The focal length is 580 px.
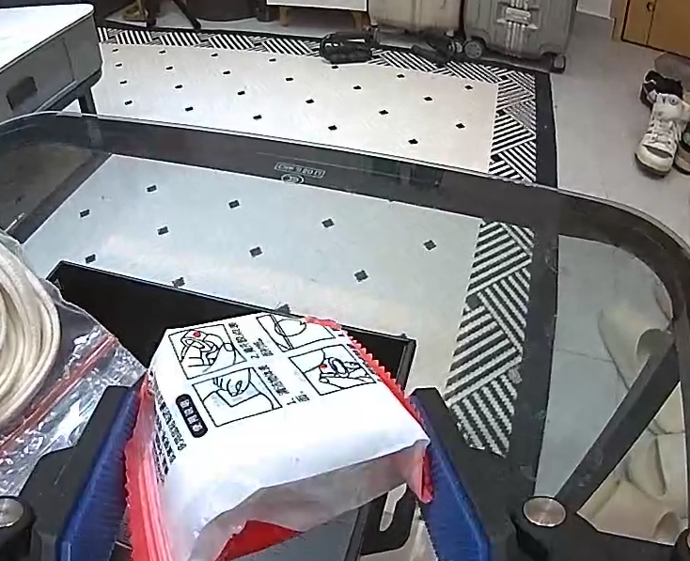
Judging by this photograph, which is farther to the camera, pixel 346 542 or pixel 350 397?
pixel 346 542

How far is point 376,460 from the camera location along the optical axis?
9.6 centimetres

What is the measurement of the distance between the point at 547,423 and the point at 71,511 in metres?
0.73

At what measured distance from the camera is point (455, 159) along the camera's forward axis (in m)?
1.23

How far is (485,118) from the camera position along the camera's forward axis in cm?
137.3

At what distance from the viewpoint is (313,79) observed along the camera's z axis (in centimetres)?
150.7

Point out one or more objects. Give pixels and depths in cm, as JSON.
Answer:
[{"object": "white-and-red packet", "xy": [273, 417], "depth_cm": 9.6}]

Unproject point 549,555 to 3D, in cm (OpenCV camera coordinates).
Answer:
(2.9, 3.8, 7.0)

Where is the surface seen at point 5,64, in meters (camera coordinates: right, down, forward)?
(-0.596, -0.386, 0.843)

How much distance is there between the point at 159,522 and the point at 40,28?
1177 mm

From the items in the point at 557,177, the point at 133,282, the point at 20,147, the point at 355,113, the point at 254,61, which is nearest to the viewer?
the point at 133,282

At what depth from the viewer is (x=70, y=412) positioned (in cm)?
14.0

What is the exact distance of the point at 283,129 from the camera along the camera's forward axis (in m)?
1.31

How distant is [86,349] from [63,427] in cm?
2.7

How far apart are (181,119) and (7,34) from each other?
0.49 metres

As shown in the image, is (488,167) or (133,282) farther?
(488,167)

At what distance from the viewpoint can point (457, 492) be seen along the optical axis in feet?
0.28

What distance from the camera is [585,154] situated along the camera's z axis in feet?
4.20
